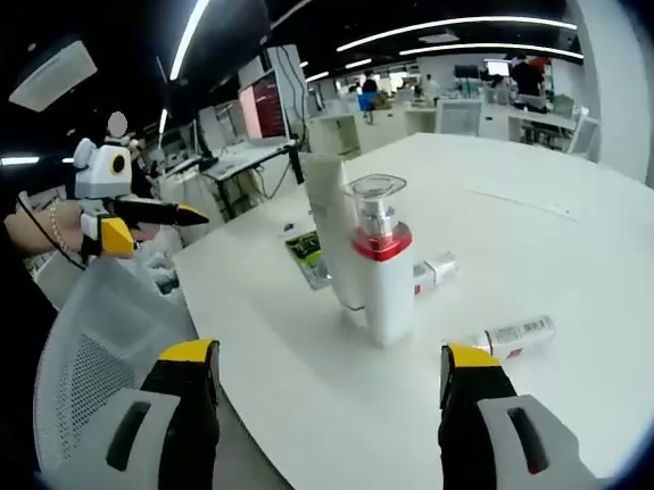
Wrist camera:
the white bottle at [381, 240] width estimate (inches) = 1.7
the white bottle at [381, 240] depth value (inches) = 6.4
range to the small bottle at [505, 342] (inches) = 6.0
